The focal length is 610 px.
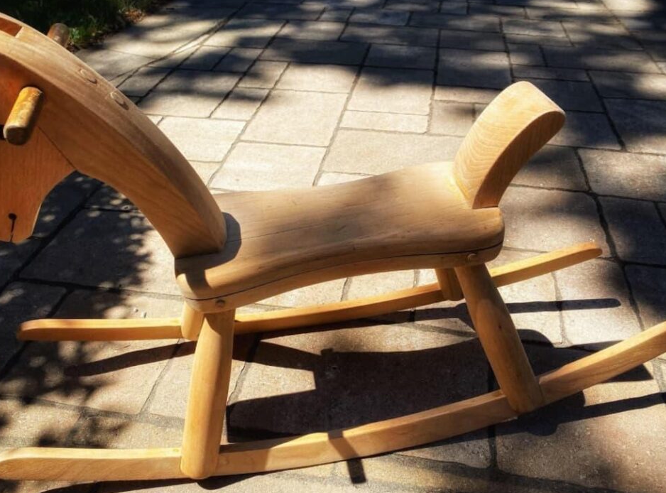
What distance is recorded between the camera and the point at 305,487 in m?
1.36

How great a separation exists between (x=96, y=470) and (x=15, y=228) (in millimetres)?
564

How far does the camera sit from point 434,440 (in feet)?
4.71

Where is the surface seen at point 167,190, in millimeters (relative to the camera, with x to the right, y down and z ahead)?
(-299, -102, 1093)

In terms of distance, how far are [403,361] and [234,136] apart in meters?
1.48

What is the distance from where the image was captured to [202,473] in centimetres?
132

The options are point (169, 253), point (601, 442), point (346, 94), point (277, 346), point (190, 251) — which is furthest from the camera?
point (346, 94)

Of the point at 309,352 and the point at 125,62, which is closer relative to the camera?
the point at 309,352

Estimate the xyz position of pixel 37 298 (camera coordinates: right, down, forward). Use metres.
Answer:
(-0.93, 0.16, 1.88)

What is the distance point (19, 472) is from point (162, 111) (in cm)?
200

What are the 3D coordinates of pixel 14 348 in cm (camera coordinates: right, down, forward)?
(-91, 29, 171)

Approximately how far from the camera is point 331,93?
3104mm

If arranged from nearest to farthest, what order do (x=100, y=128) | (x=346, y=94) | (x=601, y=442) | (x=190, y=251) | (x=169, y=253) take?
(x=100, y=128) < (x=190, y=251) < (x=601, y=442) < (x=169, y=253) < (x=346, y=94)

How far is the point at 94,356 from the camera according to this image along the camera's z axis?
5.53ft

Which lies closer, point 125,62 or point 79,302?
point 79,302

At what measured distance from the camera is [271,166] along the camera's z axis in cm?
252

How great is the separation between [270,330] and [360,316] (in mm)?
262

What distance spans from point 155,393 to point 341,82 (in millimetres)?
2130

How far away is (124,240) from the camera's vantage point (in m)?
2.12

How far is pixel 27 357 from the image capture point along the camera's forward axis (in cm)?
168

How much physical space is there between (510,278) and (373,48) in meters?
2.22

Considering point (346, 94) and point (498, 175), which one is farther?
point (346, 94)

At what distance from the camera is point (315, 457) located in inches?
54.6
